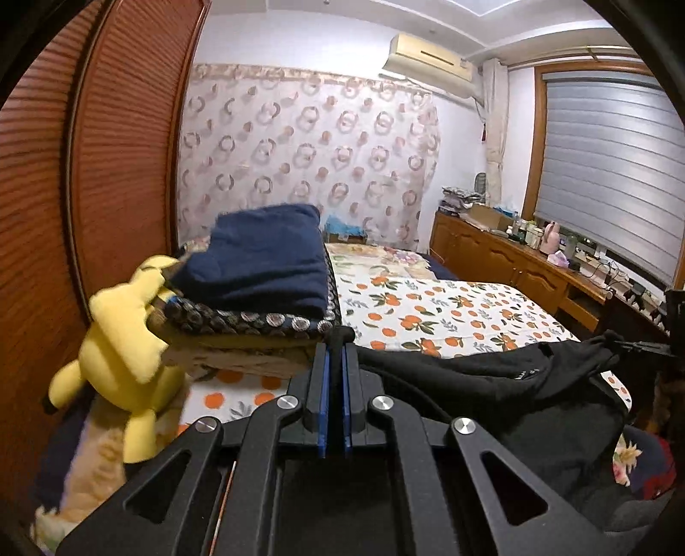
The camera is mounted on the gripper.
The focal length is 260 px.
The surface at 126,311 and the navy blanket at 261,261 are 26.5 centimetres apart.
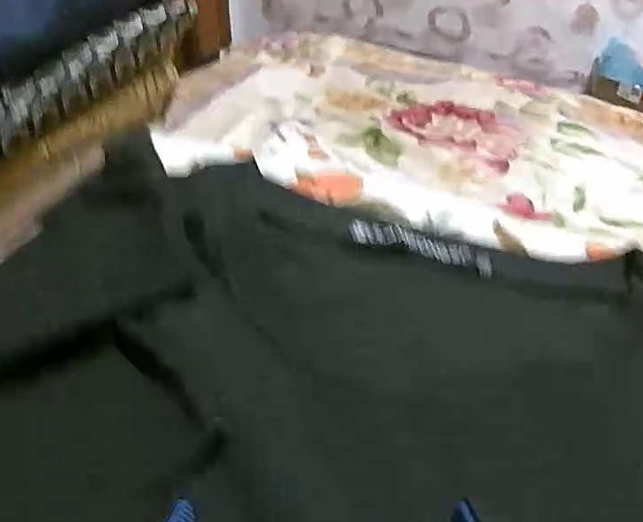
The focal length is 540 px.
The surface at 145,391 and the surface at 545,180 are 79.5 centimetres apart.
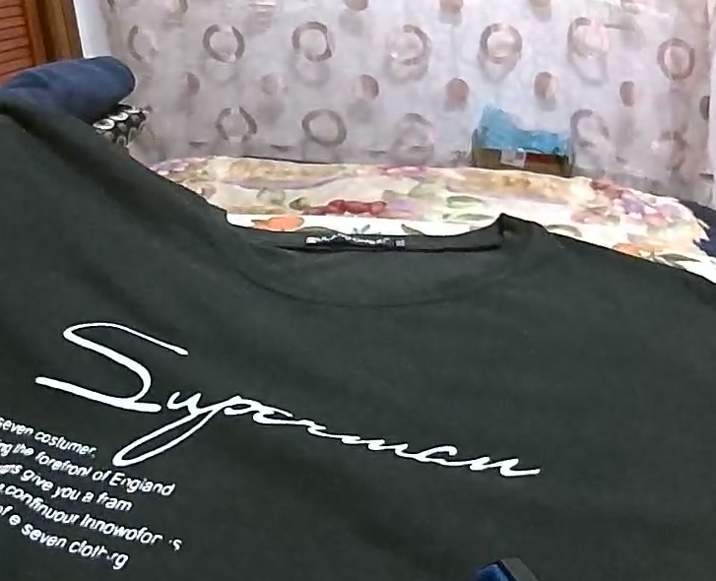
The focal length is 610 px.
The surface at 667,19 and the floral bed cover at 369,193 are 124.8 centimetres apart.
